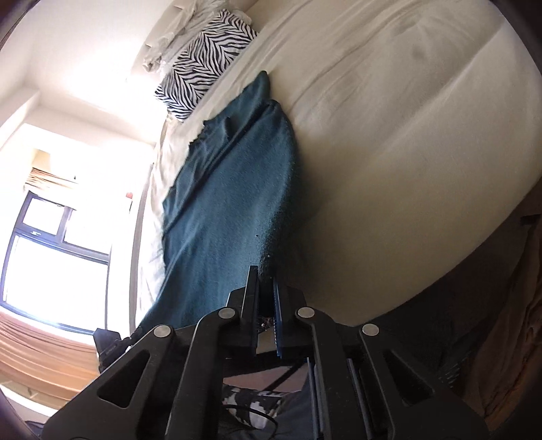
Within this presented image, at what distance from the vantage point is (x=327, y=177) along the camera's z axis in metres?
0.224

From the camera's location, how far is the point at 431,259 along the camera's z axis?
12.4cm

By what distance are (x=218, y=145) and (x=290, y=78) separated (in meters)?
0.221

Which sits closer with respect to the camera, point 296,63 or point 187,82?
point 296,63

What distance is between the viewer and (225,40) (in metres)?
0.672

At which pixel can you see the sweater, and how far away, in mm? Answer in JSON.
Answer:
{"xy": [234, 190], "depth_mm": 364}

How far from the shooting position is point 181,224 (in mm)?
517

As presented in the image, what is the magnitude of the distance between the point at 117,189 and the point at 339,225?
3.138 m

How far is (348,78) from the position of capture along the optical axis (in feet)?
0.752

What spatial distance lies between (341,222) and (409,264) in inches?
3.14

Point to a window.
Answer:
(51, 244)

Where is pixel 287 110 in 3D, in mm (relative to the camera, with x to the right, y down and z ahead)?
(35, -178, 313)

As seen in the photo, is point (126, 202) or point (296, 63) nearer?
point (296, 63)

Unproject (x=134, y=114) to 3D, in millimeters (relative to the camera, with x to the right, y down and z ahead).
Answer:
(-1630, -1279, 1977)

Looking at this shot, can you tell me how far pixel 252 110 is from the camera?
374mm

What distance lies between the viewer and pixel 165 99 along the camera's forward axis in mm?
910

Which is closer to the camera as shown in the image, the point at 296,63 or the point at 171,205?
the point at 296,63

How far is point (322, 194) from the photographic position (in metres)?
0.223

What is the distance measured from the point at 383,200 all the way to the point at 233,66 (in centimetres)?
79.4
